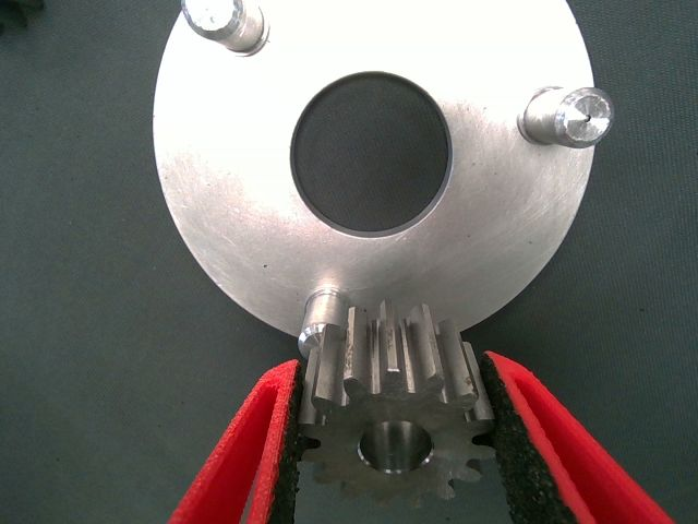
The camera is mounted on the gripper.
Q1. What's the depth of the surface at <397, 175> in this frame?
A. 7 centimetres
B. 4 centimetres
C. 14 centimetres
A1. C.

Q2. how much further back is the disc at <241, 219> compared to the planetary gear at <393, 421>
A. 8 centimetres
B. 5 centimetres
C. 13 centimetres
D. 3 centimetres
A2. B.

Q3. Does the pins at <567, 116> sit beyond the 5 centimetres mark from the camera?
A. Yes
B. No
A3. A.

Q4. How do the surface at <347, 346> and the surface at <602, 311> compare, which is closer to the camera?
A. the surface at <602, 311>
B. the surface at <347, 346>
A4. B.

